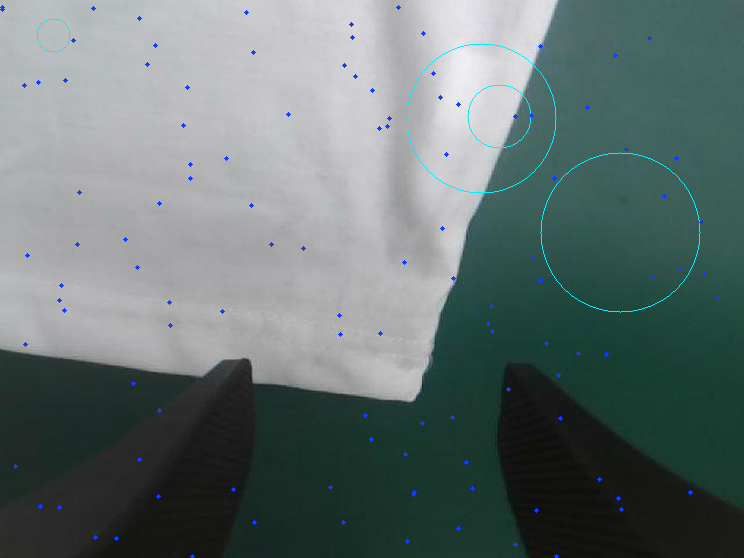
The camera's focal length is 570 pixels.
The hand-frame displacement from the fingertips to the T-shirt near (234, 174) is 38 millimetres to the left, 39 millimetres up and 46 millimetres forward.
